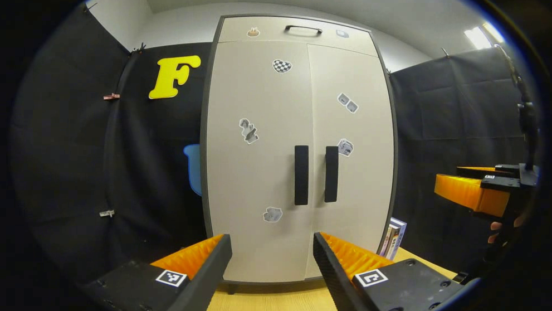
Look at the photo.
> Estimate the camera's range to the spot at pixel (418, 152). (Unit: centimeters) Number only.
86.5
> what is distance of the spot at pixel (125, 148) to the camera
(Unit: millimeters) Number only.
711
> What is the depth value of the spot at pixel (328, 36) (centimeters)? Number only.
42.5
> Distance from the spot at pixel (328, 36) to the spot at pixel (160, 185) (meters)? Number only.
1.058
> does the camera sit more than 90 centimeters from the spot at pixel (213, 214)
No
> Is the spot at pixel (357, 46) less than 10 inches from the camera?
No
